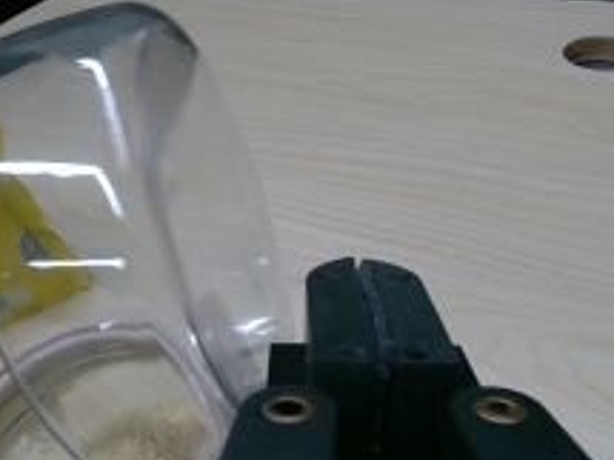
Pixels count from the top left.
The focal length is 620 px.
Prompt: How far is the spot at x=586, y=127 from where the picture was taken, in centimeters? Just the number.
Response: 36.7

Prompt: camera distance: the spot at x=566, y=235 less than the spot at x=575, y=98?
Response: yes

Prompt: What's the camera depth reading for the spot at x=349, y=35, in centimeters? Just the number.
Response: 50.0

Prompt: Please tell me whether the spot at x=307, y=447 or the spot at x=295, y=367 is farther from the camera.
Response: spot at x=295, y=367

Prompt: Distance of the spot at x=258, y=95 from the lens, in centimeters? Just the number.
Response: 44.6

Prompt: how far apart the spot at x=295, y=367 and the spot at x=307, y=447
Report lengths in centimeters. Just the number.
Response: 2.8

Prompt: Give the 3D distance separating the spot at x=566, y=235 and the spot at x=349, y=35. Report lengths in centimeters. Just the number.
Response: 26.8

